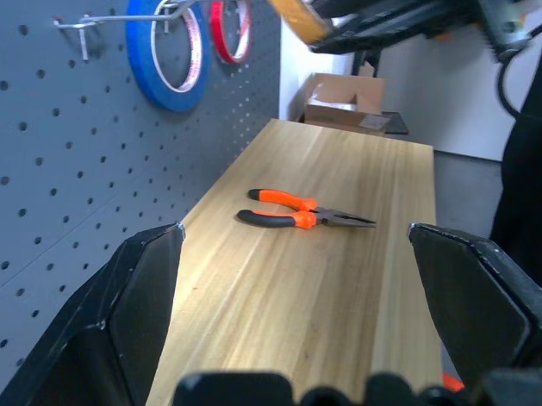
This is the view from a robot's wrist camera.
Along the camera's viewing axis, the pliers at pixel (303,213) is 412 millimetres out.
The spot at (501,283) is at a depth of 67 millimetres.
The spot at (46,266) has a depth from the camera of 232 millimetres.
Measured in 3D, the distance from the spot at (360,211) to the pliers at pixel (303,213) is 85 millimetres.
